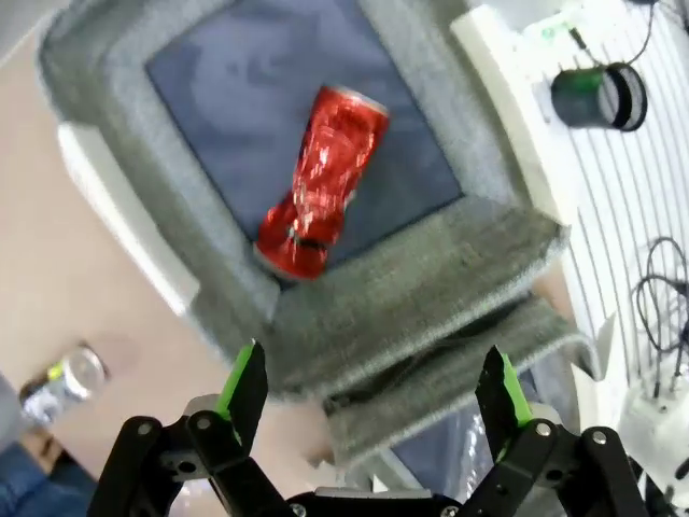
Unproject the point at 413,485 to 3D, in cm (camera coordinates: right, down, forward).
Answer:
(7.7, 24.5, 38.2)

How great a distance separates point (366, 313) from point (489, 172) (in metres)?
0.135

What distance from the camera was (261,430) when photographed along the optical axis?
1.177 ft

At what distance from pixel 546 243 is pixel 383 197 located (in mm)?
123

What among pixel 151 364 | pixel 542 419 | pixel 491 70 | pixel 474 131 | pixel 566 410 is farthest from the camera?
pixel 566 410

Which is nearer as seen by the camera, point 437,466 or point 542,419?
point 542,419

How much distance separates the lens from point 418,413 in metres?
0.254

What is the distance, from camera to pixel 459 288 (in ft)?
0.809

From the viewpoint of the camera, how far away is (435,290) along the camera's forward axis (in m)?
0.264

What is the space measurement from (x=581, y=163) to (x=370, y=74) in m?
0.347

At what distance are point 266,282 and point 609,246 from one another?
1.587 feet

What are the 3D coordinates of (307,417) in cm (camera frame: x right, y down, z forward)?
(-3.6, 14.8, 35.7)

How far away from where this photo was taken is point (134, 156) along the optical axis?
231 millimetres

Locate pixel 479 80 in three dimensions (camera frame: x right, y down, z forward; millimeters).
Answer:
(86, -117, 220)

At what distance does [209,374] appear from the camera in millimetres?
334

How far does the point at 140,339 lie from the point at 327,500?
0.301m

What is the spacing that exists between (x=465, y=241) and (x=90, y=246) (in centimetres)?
30.7

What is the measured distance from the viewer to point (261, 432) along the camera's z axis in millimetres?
360

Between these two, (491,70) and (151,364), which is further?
(151,364)

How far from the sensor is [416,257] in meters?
0.282

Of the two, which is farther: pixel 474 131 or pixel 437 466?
pixel 437 466

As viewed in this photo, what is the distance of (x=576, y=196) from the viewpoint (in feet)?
1.488

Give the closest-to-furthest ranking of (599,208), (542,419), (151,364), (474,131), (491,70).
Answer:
1. (542,419)
2. (491,70)
3. (474,131)
4. (151,364)
5. (599,208)
